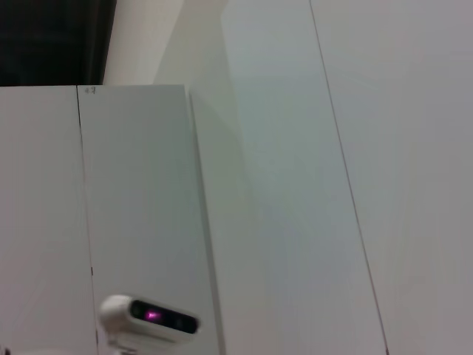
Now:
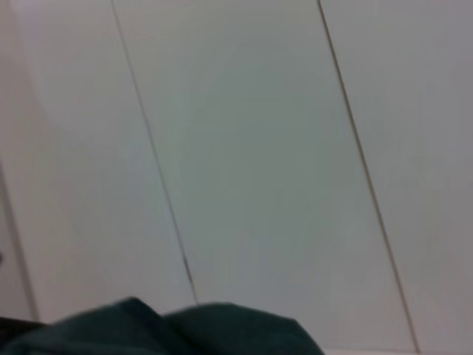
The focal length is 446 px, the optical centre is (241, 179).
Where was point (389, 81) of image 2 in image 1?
out of view
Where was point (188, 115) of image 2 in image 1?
[408, 195]
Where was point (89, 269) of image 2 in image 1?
[282, 333]
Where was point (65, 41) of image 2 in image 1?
[280, 109]
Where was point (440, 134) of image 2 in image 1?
out of view
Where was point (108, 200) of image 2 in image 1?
[307, 268]
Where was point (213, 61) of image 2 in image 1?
[447, 139]
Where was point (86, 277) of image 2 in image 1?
[279, 341]
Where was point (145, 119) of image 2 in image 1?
[356, 192]
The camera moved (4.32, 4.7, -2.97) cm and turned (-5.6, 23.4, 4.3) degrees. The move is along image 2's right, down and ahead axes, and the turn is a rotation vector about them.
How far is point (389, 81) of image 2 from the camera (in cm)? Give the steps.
In image 1: out of view, so can't triangulate
Depth ~ 43.2 cm
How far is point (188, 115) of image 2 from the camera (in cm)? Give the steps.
In image 1: (408, 195)
Lens distortion: small
Without the rotation = (408, 195) rotated by (5.6, -23.4, -4.3) degrees = (218, 146)
Disparity in y = 146 - 115 = 31 px
Pixels from centre = 146 - 179 = -33 px
Depth = (focal length * move down - pixels from centre * move ahead) / disparity = (446 * 4.7 - (-33) * (-2.97)) / 31 = (2096.2 - 98.01) / 31 = 1998.19 / 31 = 64.5 cm
